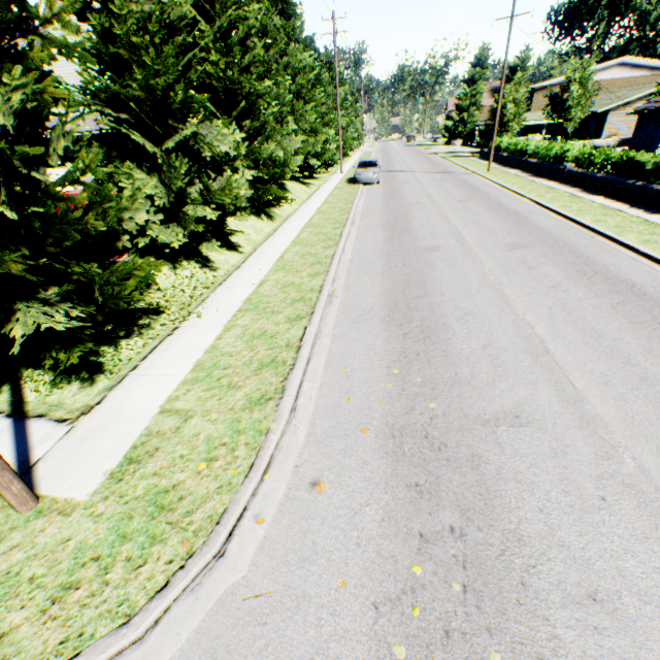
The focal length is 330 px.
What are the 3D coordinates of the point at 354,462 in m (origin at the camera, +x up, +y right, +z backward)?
(-1.71, 0.31, -4.27)

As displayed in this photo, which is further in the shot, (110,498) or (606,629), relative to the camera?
(110,498)

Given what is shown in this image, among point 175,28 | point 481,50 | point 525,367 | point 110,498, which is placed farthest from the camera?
point 481,50

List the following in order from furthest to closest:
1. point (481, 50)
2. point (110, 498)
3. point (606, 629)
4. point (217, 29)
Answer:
point (481, 50)
point (217, 29)
point (110, 498)
point (606, 629)

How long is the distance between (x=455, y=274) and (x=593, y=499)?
6595 millimetres

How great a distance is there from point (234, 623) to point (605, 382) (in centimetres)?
591

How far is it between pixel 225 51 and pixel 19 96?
10272 mm

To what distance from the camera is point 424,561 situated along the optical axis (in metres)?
3.22

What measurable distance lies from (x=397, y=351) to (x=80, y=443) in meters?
5.28

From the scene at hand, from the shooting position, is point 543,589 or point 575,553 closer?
point 543,589

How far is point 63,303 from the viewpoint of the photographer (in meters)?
5.16

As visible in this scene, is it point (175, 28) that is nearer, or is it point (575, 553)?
point (575, 553)

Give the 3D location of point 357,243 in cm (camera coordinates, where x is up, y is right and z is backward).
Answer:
(327, 104, -1252)

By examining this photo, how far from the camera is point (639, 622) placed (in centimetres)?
272

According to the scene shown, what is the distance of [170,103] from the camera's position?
27.7ft

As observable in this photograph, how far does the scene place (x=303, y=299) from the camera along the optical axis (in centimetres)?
837

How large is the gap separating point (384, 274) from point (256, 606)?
8.15 m

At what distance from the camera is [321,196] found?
21.9 meters

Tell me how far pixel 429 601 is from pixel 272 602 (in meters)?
1.42

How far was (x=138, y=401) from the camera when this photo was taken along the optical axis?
5.47 m

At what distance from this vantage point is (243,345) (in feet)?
22.0

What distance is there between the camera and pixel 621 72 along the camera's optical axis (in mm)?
43531

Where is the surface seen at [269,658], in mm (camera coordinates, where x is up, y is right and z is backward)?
(-2692, -495, -2705)
